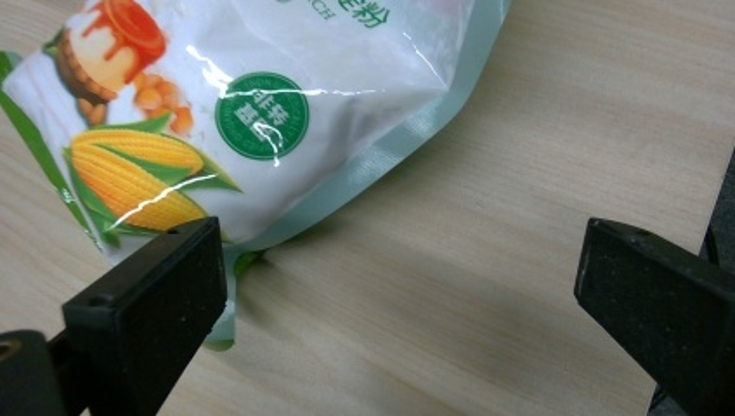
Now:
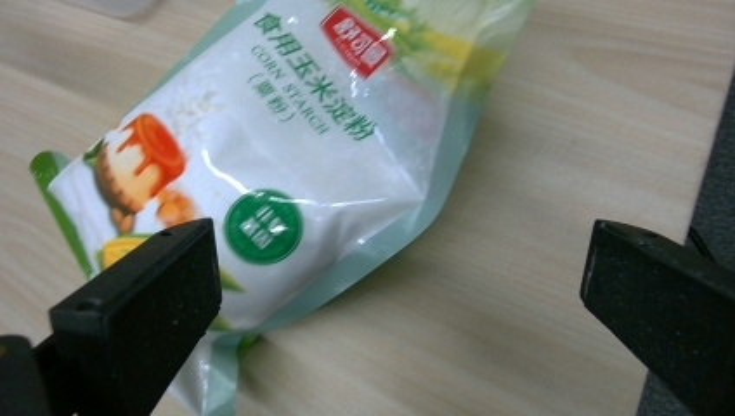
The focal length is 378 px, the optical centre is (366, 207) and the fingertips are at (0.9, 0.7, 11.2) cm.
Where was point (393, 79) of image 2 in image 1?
out of view
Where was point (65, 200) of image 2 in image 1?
[23, 97]
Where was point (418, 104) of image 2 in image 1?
out of view
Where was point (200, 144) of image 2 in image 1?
[183, 23]
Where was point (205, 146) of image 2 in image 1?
[189, 25]
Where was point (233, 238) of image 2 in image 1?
[226, 128]
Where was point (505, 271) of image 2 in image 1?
[532, 179]
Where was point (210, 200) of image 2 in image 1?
[198, 84]
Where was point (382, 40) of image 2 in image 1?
out of view
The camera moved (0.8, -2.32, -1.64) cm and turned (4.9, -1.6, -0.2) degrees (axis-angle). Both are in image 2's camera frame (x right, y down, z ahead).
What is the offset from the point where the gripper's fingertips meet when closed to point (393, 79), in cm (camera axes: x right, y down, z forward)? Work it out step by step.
Match in image 1: out of view, so can't triangulate
Depth ≈ 15.3 cm
Right of the camera = (x − centre x) × depth ÷ focal length = (393 − 366) × 15.3 ÷ 378 = 1.1 cm
Down from the camera = (y − centre y) × depth ÷ focal length = (79 − 207) × 15.3 ÷ 378 = -5.2 cm
Offset = (right, down, depth) − fingertips = (1.1, -5.2, 15.3) − (0.9, 0.7, 11.2) = (0.2, -5.9, 4.1) cm
Would the fingertips close on that exact spot? no
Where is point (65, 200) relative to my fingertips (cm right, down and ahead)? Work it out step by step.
Match in image 1: (23, 97)
Lens distortion: small
With the camera's turn undone = (23, 97) rotated by (-4.9, 1.6, 0.2) degrees = (49, 132)
Parallax in y = 132 − 200 = -68 px
Pixels from centre = 132 − 207 = -75 px
Depth = (focal length × move down − pixels from centre × move ahead) ÷ parallax = (378 × (-2.32) − (-75) × (-1.64)) ÷ (-68) = (-876.96 − 123) ÷ (-68) = -999.96 ÷ (-68) = 14.7 cm
Right of the camera ≈ -11.9 cm
Down from the camera ≈ -0.3 cm
Offset = (right, down, depth) − fingertips = (-11.9, -0.3, 14.7) − (0.9, 0.7, 11.2) = (-12.8, -1.0, 3.5) cm
Would the fingertips close on that exact spot? no
